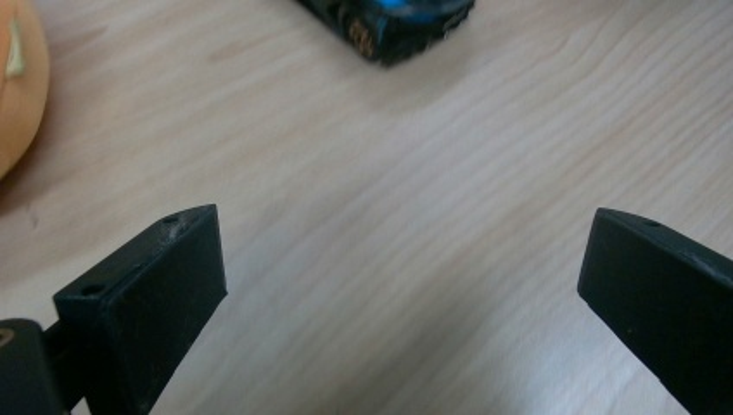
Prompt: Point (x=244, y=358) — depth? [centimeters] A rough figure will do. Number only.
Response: 13

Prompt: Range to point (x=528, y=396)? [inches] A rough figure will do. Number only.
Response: 5

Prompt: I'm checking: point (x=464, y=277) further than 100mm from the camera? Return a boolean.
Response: true

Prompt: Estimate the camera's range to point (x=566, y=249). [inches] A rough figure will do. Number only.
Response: 6

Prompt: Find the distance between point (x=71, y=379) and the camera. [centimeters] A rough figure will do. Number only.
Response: 6

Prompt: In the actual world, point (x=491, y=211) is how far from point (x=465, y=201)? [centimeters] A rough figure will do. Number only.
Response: 1

